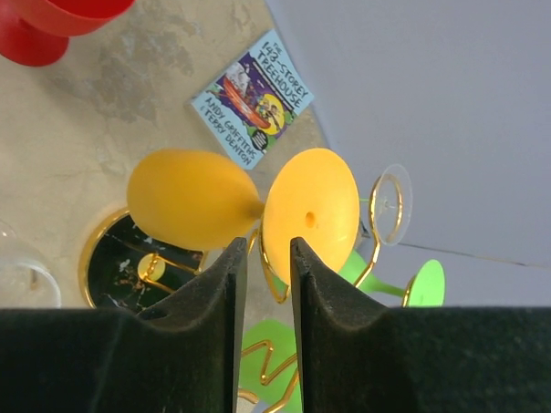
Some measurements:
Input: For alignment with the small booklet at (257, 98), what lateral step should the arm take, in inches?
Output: Estimate: 0.7 in to the left.
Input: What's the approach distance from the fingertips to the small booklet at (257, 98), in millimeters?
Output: Close to 373 mm.
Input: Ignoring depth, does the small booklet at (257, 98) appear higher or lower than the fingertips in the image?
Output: The small booklet at (257, 98) is higher in the image.
